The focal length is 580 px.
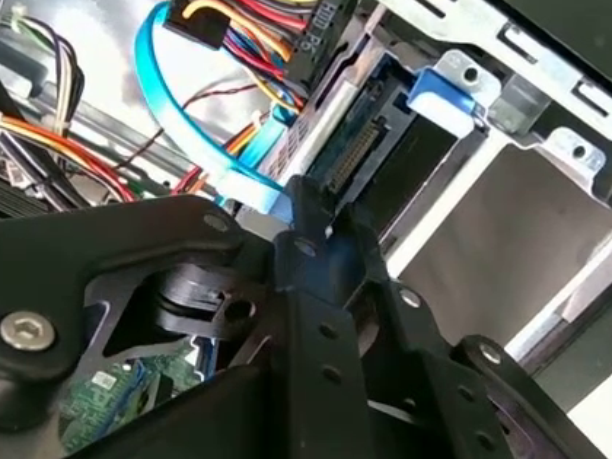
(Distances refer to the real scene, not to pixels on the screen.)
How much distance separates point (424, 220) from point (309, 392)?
0.310 feet

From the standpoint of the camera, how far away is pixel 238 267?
0.113 m

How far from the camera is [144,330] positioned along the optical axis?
0.109 metres

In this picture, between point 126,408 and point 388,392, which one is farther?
point 126,408

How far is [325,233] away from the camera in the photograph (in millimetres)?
138

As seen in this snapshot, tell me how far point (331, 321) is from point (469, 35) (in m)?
0.071

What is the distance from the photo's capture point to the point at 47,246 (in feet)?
0.278

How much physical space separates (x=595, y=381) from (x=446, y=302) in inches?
3.78

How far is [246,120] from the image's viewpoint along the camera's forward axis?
30.4 cm

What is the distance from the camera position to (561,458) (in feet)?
0.320

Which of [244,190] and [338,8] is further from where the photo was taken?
[244,190]

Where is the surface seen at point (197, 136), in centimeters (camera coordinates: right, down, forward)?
(-2.7, -2.3, 14.3)

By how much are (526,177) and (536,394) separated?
5.72 inches

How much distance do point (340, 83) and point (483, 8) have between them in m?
0.045

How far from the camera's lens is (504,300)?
209 millimetres

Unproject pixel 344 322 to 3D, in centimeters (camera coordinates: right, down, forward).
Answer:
(0.7, 1.6, 9.9)

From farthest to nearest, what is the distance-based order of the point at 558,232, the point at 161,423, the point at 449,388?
the point at 558,232
the point at 449,388
the point at 161,423

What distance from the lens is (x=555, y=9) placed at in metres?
0.120

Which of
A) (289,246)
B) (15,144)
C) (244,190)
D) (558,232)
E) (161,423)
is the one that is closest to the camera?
(161,423)

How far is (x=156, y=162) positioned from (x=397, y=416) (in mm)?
247

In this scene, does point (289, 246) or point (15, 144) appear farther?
point (15, 144)

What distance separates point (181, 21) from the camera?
145 millimetres

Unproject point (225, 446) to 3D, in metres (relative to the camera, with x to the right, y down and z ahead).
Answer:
(-0.010, 0.028, 0.071)
